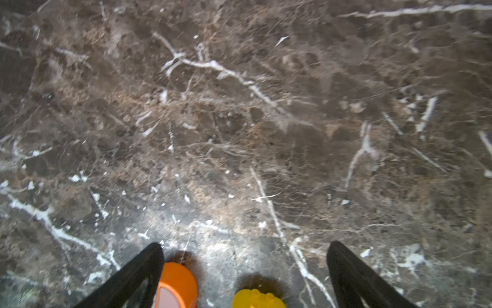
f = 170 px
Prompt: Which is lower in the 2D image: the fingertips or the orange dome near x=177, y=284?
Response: the orange dome near x=177, y=284

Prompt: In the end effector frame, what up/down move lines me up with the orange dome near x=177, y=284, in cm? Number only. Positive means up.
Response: -11.0

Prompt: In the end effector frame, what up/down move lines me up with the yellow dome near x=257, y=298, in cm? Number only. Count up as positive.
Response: -12.0

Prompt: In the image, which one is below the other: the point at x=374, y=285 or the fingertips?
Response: the point at x=374, y=285

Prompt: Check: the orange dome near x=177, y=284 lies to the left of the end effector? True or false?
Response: true

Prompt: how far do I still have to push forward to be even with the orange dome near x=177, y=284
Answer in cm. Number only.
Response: 4.3

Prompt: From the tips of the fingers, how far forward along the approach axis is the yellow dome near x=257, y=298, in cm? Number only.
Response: 3.6

